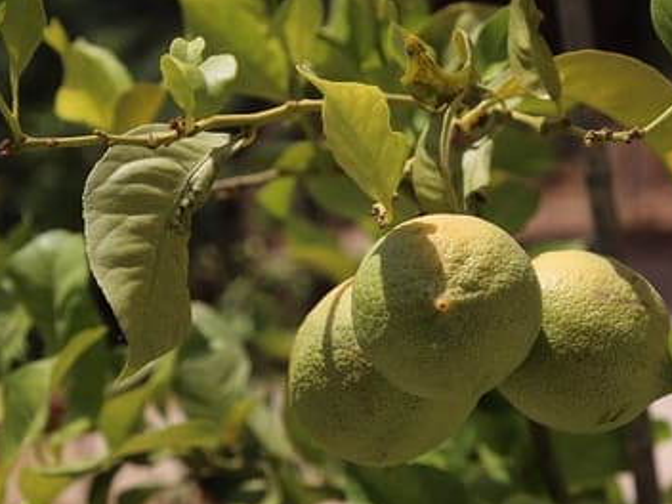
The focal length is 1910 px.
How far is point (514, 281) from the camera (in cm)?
59.9
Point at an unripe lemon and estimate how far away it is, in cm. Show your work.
Position in the image: (445, 306)
Endpoints: (354, 308), (539, 302)
Apparent size = √((539 − 354)² + (308 − 302)²) = 185 px
Real size ≈ 5.8 cm
Depth = focal length × real size ÷ apparent size = 1910 × 5.8 ÷ 185 = 59.9 cm
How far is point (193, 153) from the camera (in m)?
0.630
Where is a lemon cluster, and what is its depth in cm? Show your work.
Position in the image: (474, 340)
Endpoints: (291, 359), (665, 321)
Apparent size = √((665 − 291)² + (359 − 321)²) = 376 px
Real size ≈ 12.5 cm
Depth = focal length × real size ÷ apparent size = 1910 × 12.5 ÷ 376 = 63.5 cm
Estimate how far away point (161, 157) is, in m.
0.622
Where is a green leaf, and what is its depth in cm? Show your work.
Position in the image: (147, 235)
Endpoints: (128, 375), (157, 149)
Apparent size = √((157 − 128)² + (375 − 149)²) = 228 px
Real size ≈ 7.3 cm
Depth = focal length × real size ÷ apparent size = 1910 × 7.3 ÷ 228 = 61.2 cm
